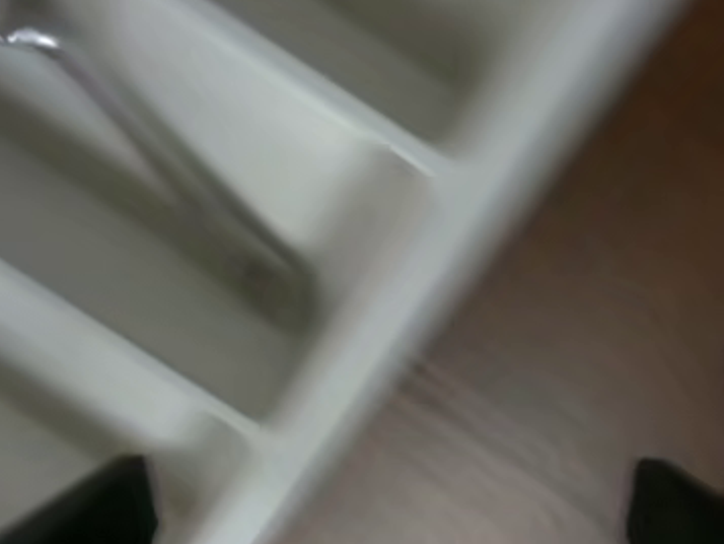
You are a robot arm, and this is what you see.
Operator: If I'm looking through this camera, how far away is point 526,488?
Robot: 25.3 centimetres.
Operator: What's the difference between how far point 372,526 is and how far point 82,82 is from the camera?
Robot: 3.8 centimetres.
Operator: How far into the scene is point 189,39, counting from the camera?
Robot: 22.6 centimetres.
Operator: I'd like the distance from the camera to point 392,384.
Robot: 25.0 centimetres.
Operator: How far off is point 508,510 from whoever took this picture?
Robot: 25.8 centimetres.
